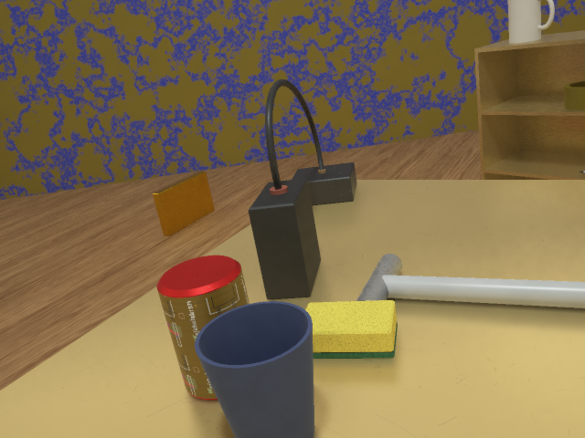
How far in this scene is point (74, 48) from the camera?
380.3 centimetres

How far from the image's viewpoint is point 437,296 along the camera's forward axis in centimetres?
54.9

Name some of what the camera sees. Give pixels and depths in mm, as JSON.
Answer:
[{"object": "sponge", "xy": [354, 329], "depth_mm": 484}]

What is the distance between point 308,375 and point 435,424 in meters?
0.11

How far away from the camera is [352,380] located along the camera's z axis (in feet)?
1.52

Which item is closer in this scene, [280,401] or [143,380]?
[280,401]

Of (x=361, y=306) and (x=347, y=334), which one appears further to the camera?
(x=361, y=306)

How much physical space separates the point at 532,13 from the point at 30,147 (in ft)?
12.62

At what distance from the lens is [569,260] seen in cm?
59.4

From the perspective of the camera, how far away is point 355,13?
3560 mm

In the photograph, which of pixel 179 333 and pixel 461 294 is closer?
pixel 179 333

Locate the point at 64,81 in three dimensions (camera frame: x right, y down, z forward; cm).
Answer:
(-166.1, -100.2, 389.2)

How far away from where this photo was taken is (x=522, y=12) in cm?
122.3

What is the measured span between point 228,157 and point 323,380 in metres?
3.60

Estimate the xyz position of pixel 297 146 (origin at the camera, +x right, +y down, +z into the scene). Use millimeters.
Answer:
(37, -532, 3913)

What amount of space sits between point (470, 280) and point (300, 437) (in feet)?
0.82

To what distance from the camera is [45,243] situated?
118.17 inches

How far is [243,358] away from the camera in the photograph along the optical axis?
0.43 metres
